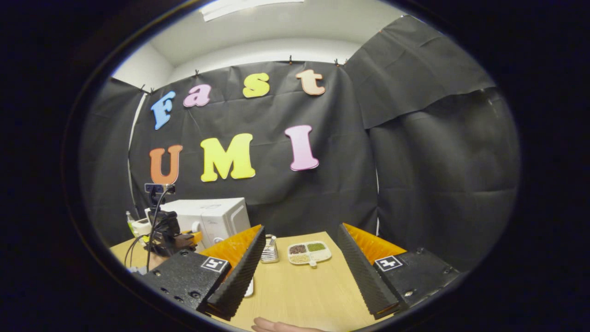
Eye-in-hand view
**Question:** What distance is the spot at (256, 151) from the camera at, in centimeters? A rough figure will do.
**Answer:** 81

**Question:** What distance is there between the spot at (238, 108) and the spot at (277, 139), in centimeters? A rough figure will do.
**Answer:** 36

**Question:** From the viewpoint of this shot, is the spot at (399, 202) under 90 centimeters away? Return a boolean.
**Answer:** True

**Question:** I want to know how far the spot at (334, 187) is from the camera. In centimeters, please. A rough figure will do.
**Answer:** 81

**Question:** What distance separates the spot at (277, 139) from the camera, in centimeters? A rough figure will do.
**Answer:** 83

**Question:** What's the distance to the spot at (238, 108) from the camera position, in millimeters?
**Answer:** 822

